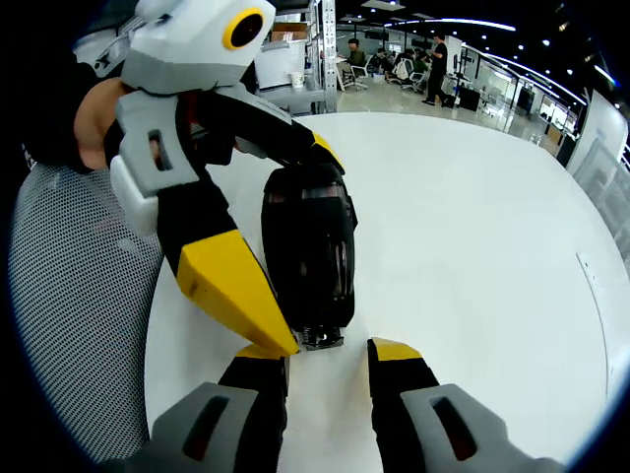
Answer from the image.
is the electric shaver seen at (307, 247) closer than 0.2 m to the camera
yes
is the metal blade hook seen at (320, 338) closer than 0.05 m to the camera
no
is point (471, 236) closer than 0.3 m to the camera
yes
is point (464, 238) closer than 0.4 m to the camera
yes
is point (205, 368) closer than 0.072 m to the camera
no
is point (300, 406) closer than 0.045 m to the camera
no
